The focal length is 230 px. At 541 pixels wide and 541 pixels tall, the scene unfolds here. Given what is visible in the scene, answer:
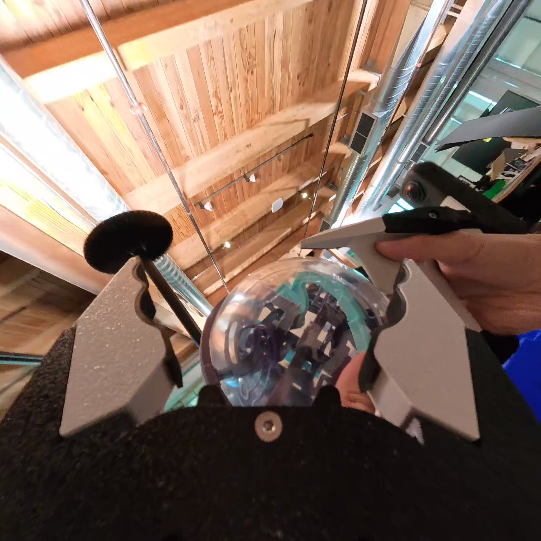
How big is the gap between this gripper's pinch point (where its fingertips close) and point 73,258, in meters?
2.575

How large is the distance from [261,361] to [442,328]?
0.100 m

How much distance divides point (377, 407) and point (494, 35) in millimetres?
8276

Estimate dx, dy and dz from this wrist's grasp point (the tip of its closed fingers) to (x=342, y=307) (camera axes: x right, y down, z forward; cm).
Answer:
(4.9, 4.0, 0.3)

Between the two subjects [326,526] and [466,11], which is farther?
[466,11]

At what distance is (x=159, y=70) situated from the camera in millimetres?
1976

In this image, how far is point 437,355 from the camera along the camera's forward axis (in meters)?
0.070

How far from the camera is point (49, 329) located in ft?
10.397

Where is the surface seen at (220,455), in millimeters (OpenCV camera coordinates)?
(-10, 37, 46)

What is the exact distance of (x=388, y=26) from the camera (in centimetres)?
321.0

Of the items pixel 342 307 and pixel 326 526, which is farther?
pixel 342 307

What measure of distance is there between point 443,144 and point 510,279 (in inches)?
50.34

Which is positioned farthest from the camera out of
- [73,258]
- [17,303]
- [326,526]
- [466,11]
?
[466,11]

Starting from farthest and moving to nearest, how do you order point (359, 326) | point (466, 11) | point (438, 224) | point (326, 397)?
point (466, 11), point (438, 224), point (359, 326), point (326, 397)

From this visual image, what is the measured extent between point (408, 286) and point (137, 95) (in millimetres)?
2745

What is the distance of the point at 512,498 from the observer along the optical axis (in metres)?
0.044

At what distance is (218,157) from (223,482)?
3.189 m

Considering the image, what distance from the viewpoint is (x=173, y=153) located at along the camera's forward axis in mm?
2584

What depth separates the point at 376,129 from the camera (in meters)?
3.614

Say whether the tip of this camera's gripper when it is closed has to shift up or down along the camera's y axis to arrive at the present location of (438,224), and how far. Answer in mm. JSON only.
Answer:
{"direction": "up", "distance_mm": 20}

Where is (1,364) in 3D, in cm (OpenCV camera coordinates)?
(-349.8, 122.1, 294.9)

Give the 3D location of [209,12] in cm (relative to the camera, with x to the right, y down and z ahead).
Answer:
(-45.0, -189.6, 166.8)

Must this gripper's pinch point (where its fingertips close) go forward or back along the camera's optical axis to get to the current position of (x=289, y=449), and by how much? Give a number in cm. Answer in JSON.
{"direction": "back", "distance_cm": 10.6}

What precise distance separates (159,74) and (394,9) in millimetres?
3378

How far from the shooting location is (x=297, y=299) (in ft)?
0.533

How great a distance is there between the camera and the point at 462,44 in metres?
4.071

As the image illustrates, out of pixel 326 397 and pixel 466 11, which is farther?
pixel 466 11
